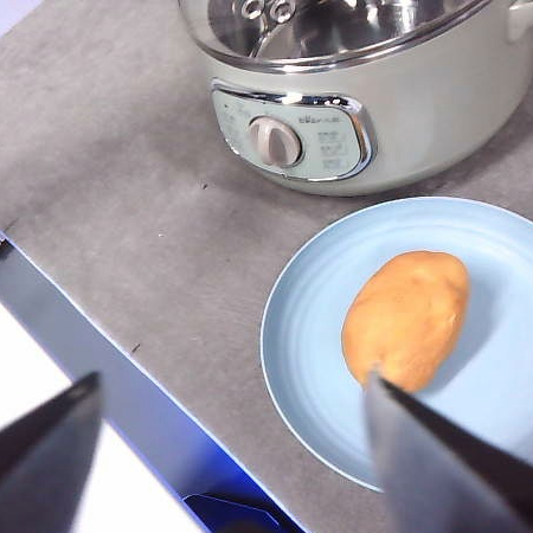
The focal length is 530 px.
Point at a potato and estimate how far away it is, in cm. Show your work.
Location: (405, 316)
Opposite edges: (353, 302), (457, 337)
Apparent size = √((457 − 353)² + (337 − 302)²) = 110 px
Actual size ≈ 6.0 cm
Depth = focal length × actual size ÷ apparent size = 530 × 6.0 ÷ 110 = 28.9 cm
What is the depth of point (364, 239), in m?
0.38
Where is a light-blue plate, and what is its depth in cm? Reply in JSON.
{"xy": [521, 381], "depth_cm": 31.1}
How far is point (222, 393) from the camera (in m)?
0.37
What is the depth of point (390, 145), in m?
0.34
